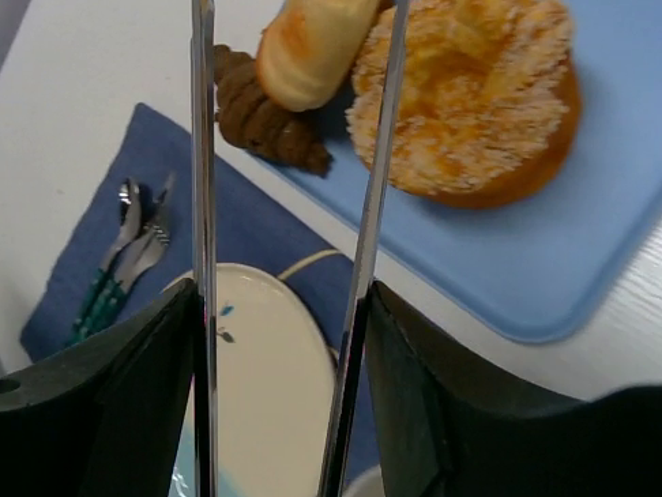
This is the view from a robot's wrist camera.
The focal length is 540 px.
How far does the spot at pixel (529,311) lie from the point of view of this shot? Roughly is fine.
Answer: approx. 12 in
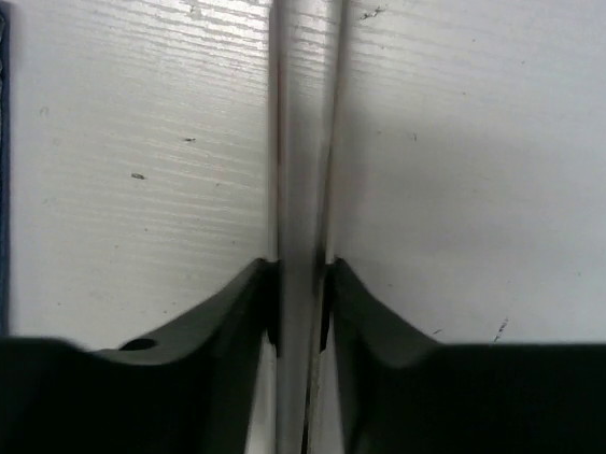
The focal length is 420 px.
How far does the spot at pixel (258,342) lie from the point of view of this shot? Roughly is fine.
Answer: approx. 5 in
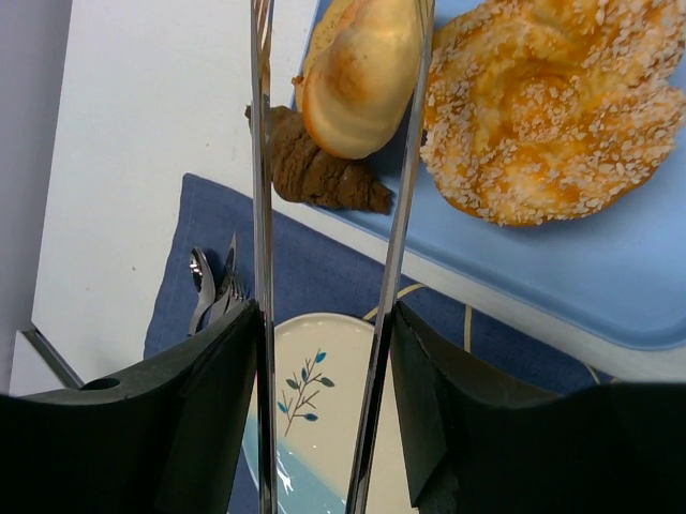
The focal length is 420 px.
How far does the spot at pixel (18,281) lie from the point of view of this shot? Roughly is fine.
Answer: approx. 27 in
